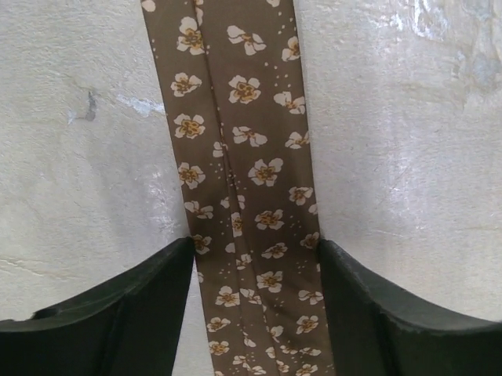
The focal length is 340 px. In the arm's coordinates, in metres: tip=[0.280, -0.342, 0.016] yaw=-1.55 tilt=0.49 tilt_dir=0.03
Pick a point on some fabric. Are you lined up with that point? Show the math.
Fabric: at (223, 41)
Spot straight below the gripper: (256, 245)
Error right in the picture: about -0.011 m
Error up in the picture: about 0.082 m
Picture right, in the arm's axes = (cos(yaw), sin(yaw)) = (cos(-1.55), sin(-1.55)) = (0.021, -1.000)
Picture up, in the arm's axes = (-sin(yaw), cos(yaw)) = (1.000, 0.021)
Move = error right * picture right + error up * picture up = -0.011 * (0.021, -1.000) + 0.082 * (1.000, 0.021) = (0.082, 0.013) m
New position = tip + move = (0.280, -0.342) + (0.082, 0.013) = (0.362, -0.329) m
Distance to move = sqrt(0.082^2 + 0.013^2) = 0.083 m
Lined up (within 0.02 m)? 0.083 >= 0.02, so no
